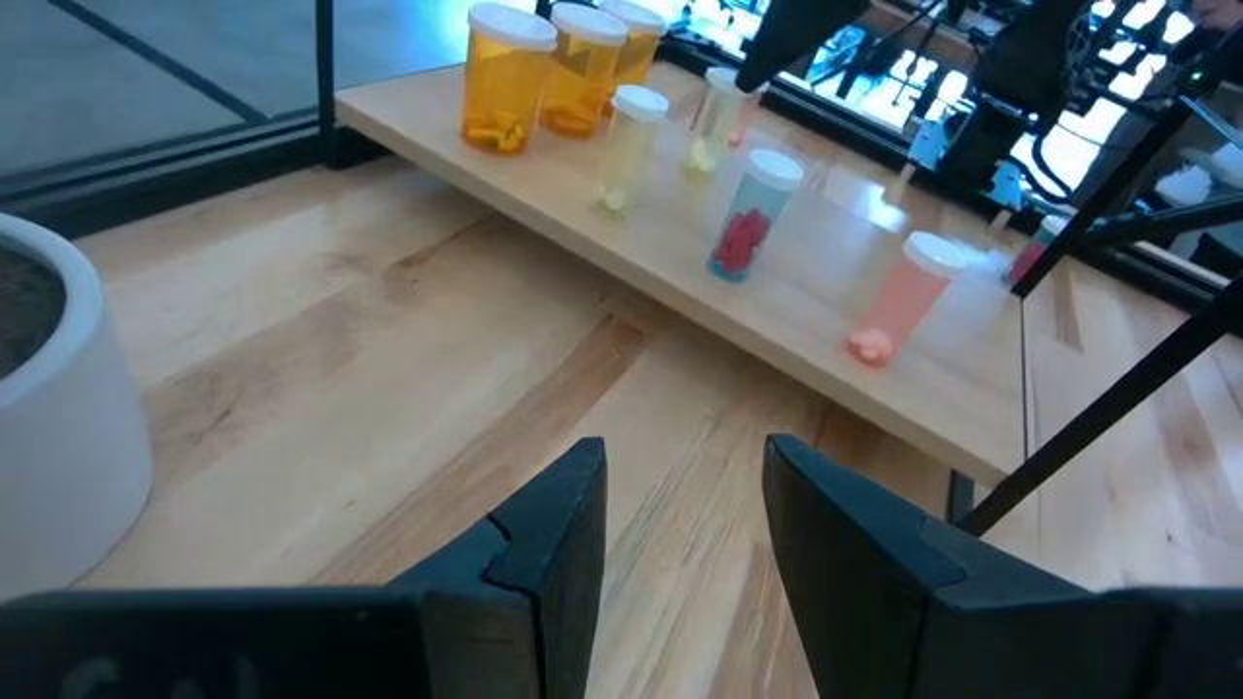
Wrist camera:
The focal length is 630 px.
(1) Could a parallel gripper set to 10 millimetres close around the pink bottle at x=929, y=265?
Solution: No.
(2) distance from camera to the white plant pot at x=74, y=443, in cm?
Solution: 15.6 centimetres.
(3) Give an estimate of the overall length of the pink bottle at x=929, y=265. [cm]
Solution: 6.4 centimetres.
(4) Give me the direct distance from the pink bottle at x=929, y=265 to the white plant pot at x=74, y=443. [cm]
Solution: 29.2 centimetres.
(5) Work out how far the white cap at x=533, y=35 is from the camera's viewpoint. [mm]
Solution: 309 millimetres.
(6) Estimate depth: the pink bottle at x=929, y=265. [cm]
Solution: 26.2 centimetres.
